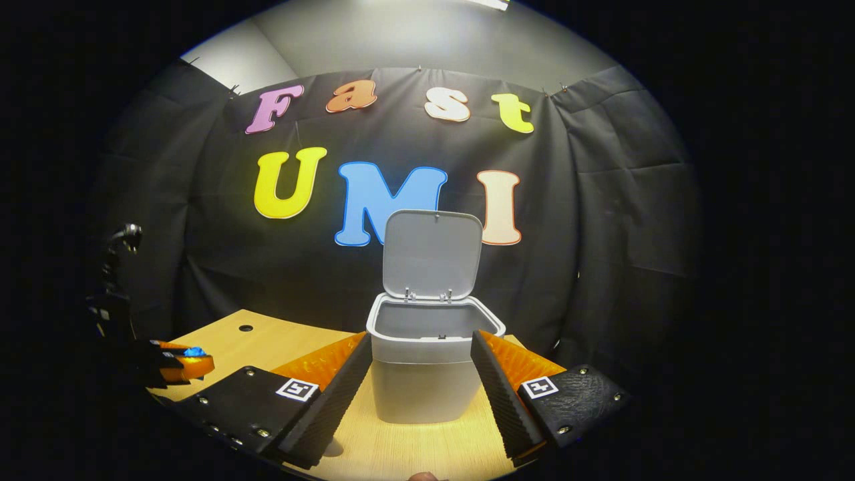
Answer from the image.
1. Ignore everything else; how wide is the lid?
20 cm.
2. Estimate the distance that separates the grey bin at (x=425, y=316) and the lid at (x=431, y=248).
17 cm.
3. What is the depth value of the lid?
42 cm.
4. how far away is the grey bin from the camera in this shot
44 cm.
